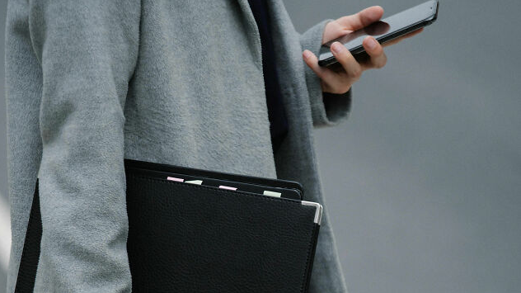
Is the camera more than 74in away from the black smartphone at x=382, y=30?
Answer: no
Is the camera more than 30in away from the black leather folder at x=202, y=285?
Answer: yes
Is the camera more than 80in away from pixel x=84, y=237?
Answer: no
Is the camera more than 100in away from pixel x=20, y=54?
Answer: no
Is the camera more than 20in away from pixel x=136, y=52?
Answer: yes
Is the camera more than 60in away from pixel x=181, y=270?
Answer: no
